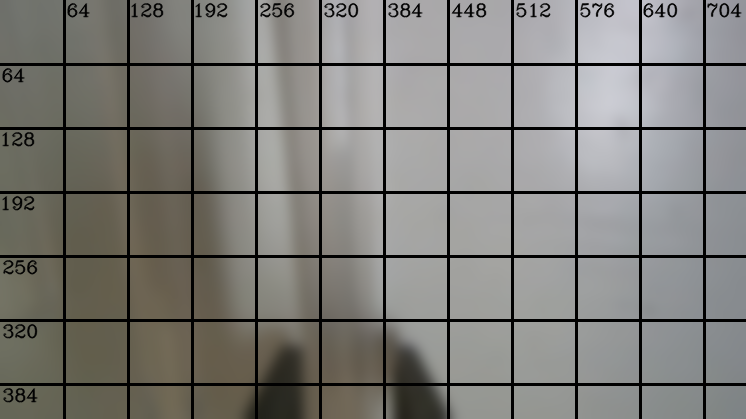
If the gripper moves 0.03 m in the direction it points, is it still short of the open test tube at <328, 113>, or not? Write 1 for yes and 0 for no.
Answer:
0
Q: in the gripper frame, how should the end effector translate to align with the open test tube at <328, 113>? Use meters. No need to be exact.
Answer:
left: 0.00 / up: 0.06
